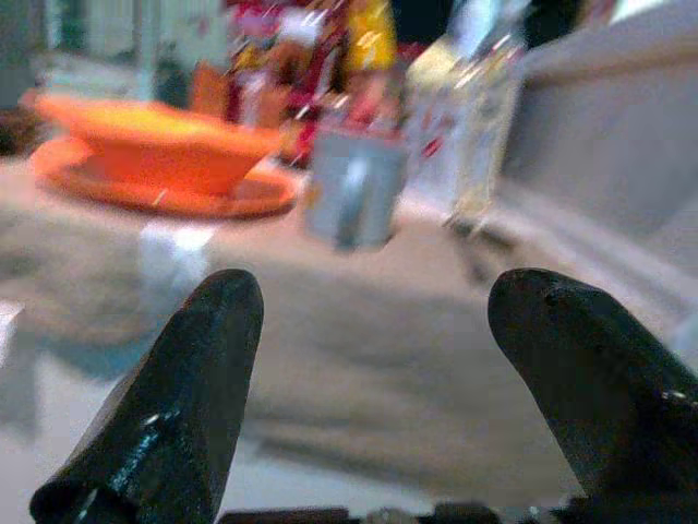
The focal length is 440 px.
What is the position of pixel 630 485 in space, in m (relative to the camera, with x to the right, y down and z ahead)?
(0.041, 0.034, 0.065)

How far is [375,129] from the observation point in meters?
0.566

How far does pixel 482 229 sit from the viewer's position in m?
0.475

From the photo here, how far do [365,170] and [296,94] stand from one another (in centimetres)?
38.3

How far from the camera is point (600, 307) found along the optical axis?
0.074 m

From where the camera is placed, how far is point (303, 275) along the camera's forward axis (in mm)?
299

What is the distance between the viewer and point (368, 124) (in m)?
0.566

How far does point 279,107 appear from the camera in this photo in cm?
66.0

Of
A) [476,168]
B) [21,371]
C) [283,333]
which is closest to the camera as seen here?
[283,333]

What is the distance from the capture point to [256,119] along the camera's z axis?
0.675 meters

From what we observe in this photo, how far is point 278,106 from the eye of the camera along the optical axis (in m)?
0.660

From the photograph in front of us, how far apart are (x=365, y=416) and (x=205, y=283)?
0.907ft

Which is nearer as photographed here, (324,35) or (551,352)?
(551,352)

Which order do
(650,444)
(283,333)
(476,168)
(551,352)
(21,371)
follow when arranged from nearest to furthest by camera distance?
1. (650,444)
2. (551,352)
3. (283,333)
4. (21,371)
5. (476,168)

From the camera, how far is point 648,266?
0.349 metres

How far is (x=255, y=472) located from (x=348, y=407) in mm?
118

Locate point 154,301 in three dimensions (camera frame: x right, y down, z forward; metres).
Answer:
(-0.139, 0.032, 0.314)

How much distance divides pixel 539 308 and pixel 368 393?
26.2cm

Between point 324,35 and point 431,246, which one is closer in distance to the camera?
point 431,246

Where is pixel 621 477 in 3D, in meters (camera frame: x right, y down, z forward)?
(0.041, 0.033, 0.067)

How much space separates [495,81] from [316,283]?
0.405 meters

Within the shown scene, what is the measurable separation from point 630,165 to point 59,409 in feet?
1.793

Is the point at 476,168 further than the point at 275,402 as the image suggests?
Yes
